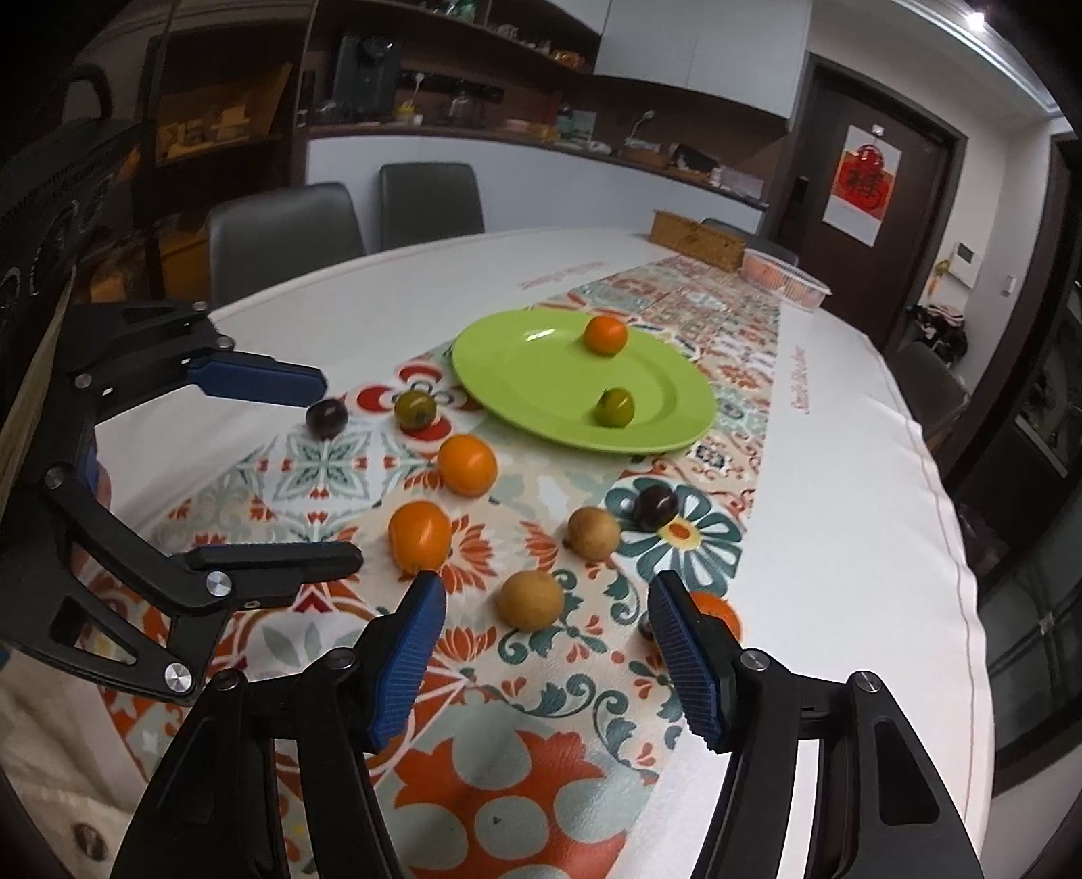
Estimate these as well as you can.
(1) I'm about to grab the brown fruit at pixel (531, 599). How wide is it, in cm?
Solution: About 3.1 cm across.
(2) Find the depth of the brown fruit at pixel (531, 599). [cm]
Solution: Close to 17.1 cm.
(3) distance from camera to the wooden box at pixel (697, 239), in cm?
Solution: 95.7 cm or so.
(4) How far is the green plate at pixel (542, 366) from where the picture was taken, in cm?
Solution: Its depth is about 35.3 cm.
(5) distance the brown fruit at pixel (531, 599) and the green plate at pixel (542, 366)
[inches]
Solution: roughly 9.1 in
